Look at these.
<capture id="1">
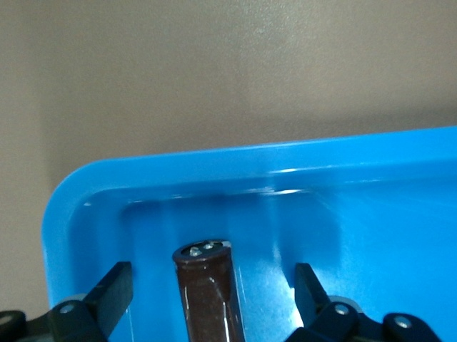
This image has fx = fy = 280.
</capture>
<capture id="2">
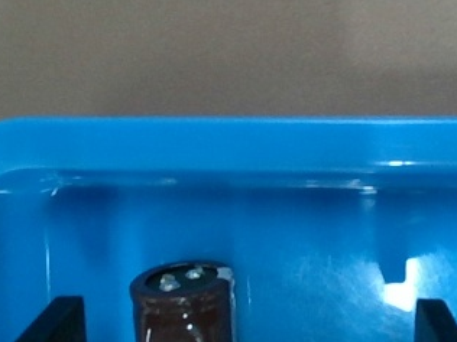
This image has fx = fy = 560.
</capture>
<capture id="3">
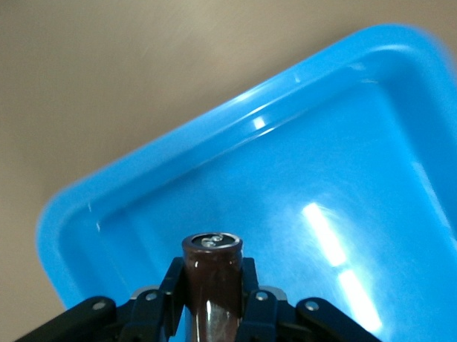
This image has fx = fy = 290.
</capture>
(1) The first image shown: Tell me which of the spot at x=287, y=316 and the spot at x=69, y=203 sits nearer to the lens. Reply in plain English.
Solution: The spot at x=69, y=203, by the look of it.
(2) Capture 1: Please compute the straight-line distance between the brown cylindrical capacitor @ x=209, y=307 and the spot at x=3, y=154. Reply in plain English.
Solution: Just about 14.4 cm.
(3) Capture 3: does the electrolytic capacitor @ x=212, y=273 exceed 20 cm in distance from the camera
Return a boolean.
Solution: false
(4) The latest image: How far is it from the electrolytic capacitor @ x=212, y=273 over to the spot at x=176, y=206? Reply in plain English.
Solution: roughly 7.6 cm
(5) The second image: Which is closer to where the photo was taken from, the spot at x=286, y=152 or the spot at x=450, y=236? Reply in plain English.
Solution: Should be the spot at x=286, y=152.
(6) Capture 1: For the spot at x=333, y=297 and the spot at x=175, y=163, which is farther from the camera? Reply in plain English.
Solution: the spot at x=333, y=297
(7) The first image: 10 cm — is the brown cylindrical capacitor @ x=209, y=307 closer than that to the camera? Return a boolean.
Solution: false
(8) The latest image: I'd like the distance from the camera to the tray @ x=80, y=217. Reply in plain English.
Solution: Around 17.6 cm.
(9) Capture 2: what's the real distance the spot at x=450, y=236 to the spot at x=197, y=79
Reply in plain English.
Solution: I'd say 9.1 cm.
